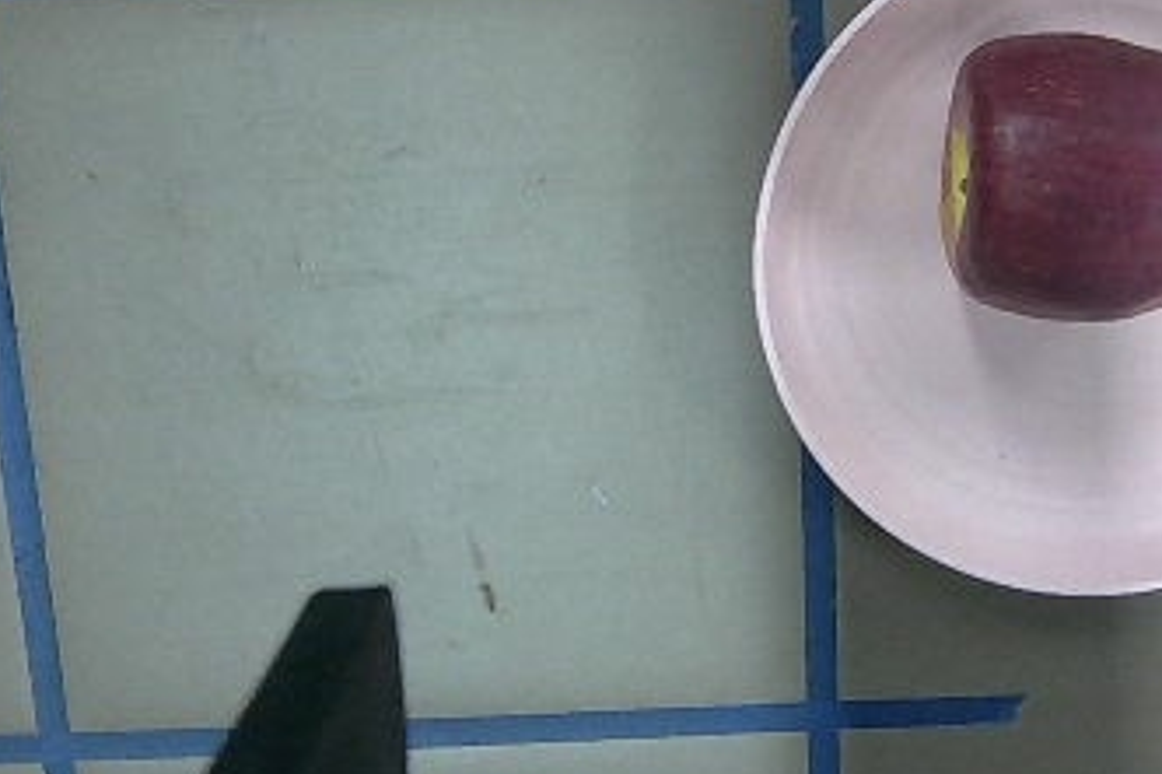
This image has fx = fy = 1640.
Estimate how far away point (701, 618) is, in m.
0.503
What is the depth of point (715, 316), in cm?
48.4
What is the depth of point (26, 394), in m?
0.484
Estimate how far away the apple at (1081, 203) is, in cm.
41.7
